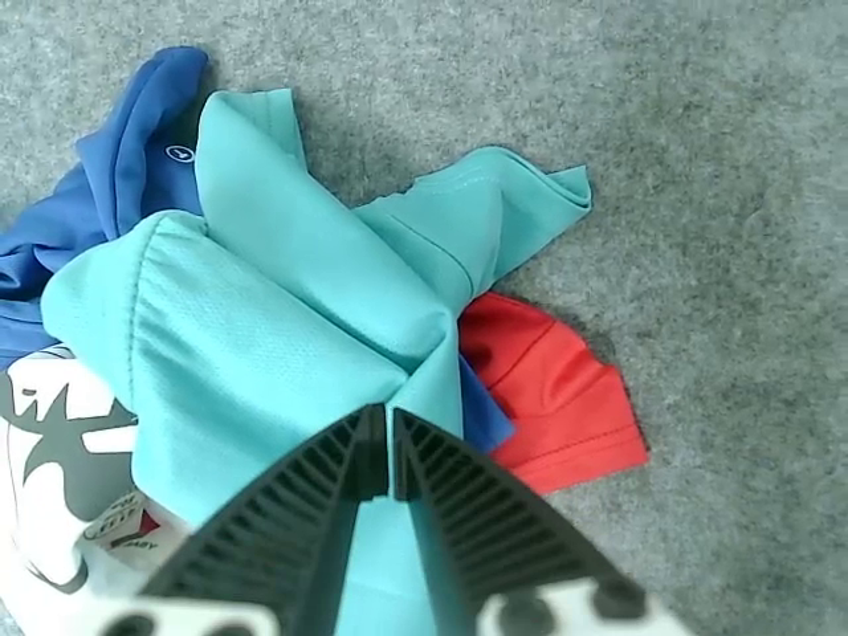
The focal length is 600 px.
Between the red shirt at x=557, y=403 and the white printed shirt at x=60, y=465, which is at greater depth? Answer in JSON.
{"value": "red shirt"}
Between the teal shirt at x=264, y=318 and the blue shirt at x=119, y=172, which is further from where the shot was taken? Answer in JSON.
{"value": "blue shirt"}
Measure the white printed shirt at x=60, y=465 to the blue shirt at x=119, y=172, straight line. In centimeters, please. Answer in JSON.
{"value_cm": 11.5}
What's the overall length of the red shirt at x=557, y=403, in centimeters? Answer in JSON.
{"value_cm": 8.2}
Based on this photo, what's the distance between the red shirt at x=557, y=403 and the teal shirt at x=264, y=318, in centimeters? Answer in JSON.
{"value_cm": 13.4}
